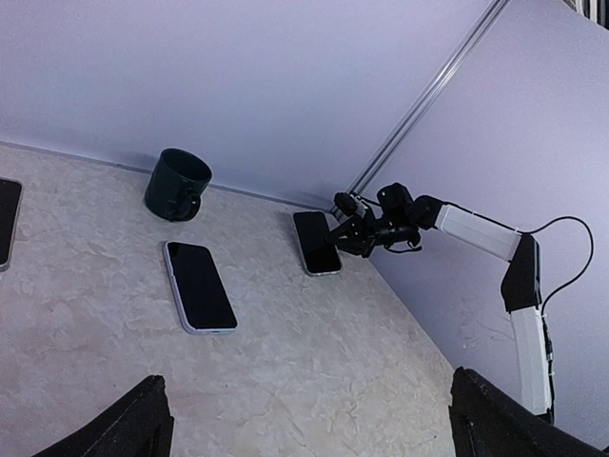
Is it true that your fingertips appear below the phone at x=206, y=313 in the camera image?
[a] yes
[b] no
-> a
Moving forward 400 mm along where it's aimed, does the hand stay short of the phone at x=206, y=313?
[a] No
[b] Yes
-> a
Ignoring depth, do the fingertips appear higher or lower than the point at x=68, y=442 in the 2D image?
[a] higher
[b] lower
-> a
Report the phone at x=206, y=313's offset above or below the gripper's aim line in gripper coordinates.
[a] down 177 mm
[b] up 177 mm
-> a
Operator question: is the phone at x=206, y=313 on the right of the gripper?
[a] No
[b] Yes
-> a
